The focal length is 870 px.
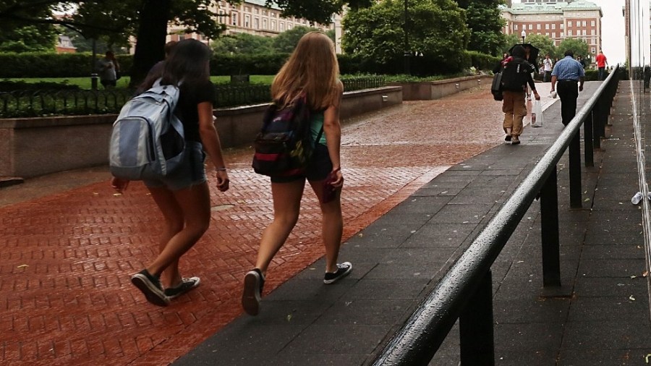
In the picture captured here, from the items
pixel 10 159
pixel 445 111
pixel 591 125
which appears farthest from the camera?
pixel 445 111

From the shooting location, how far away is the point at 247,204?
9867 mm

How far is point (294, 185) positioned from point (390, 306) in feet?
3.30

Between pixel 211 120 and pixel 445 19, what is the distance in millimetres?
35255

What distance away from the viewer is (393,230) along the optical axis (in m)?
7.68

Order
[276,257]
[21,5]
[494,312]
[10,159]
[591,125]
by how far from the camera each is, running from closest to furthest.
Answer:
[494,312]
[276,257]
[591,125]
[10,159]
[21,5]

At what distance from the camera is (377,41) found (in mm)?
40000

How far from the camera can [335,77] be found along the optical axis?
5.65 meters

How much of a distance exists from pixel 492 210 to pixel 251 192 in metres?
3.48

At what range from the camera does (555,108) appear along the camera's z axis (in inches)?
947

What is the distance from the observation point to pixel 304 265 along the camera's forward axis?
663cm

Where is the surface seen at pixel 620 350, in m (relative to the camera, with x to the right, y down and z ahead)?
(1.38, 0.78, 4.09)

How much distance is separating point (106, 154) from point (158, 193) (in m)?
9.27

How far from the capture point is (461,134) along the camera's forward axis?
58.9 ft

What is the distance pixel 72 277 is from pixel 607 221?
4259 millimetres

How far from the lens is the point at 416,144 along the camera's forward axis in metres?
16.4

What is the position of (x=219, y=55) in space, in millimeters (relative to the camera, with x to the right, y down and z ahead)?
(-6239, -7516, 51500)

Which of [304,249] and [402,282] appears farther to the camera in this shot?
[304,249]

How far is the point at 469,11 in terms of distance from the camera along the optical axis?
208 feet

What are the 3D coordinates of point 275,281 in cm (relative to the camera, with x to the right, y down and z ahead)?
(-35, 70, 617)

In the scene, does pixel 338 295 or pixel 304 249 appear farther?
pixel 304 249

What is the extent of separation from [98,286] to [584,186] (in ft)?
17.1
